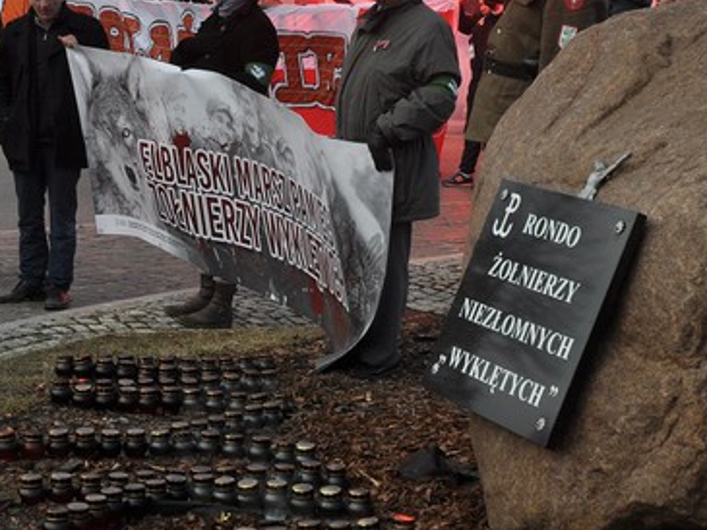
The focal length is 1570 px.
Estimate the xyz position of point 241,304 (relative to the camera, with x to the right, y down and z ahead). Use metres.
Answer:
(-0.67, 0.24, 9.40)

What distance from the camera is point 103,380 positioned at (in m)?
6.84

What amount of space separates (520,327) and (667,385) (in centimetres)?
65

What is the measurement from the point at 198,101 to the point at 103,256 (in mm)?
3391

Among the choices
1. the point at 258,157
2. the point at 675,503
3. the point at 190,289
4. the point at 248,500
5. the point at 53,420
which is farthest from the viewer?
the point at 190,289

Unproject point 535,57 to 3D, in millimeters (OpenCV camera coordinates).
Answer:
(883, -1009, 7544)

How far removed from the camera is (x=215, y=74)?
8012 millimetres

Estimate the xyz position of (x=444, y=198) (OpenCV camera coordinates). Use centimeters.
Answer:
(88, -65, 1520)

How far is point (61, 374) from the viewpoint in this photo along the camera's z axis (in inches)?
272

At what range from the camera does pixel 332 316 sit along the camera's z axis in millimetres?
7284

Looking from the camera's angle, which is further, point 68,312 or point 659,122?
point 68,312

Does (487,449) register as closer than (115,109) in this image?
Yes

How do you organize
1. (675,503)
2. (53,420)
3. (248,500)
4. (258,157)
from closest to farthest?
(675,503) < (248,500) < (53,420) < (258,157)

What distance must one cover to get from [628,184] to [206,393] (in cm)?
255

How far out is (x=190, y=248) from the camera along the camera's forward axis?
845 centimetres

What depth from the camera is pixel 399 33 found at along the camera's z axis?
282 inches

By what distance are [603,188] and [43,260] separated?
5353 millimetres

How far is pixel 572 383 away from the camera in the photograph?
453 cm

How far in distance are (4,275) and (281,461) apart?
513 cm

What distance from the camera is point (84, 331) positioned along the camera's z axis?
330 inches

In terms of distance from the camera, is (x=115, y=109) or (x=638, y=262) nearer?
(x=638, y=262)

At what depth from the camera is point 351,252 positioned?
705 cm

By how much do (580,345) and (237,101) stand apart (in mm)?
3733
